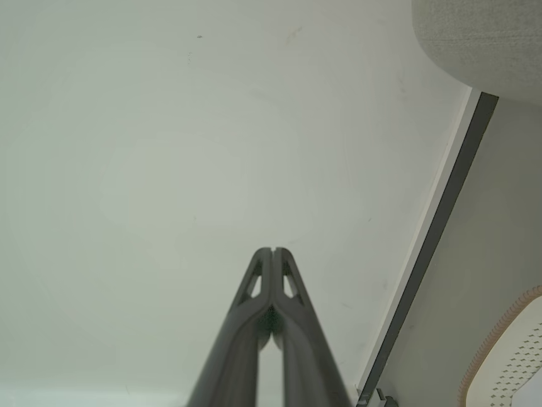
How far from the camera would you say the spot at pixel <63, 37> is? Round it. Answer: It's 55 cm away.
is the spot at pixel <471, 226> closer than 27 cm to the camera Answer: No.
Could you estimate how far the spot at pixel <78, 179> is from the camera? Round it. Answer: It's roughly 66 cm from the lens.
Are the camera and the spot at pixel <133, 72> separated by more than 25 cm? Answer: Yes.
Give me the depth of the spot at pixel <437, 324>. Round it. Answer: 73 cm.
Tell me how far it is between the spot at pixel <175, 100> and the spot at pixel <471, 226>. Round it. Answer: The distance is about 67 cm.
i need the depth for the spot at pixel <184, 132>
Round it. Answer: Roughly 63 cm from the viewpoint.
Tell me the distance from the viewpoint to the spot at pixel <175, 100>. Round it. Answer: Somewhere near 60 cm.
